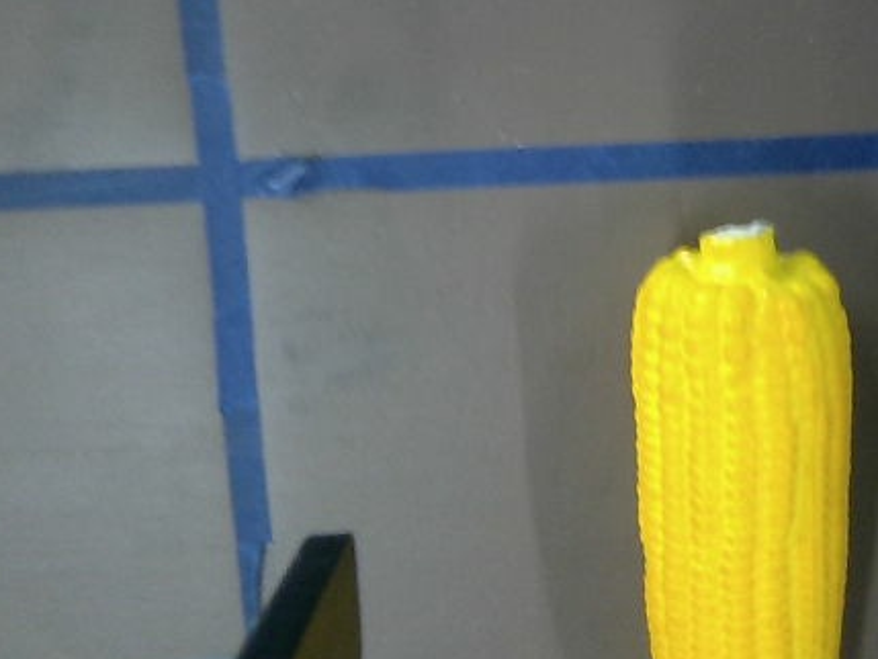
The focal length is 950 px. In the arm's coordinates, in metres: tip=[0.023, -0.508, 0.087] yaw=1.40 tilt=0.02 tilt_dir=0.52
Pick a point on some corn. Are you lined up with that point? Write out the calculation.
Corn: at (741, 381)
Where the gripper would land: (614, 385)
Gap right in the image ~ 0.025 m
Gap up in the image ~ 0.014 m
Image right, in the arm's axes = (cos(yaw), sin(yaw)) = (cos(1.40), sin(1.40)) = (0.170, 0.985)
Image up, in the arm's axes = (-sin(yaw), cos(yaw)) = (-0.985, 0.170)
Move = gap right * image right + gap up * image up = 0.025 * (0.170, 0.985) + 0.014 * (-0.985, 0.170) = (-0.010, 0.027) m
Goal = tip + move = (0.023, -0.508) + (-0.010, 0.027) = (0.013, -0.481) m
Length of the move = sqrt((-0.010)**2 + 0.027**2) = 0.029 m
Lined up (within 0.02 m)? 0.029 >= 0.02, so no
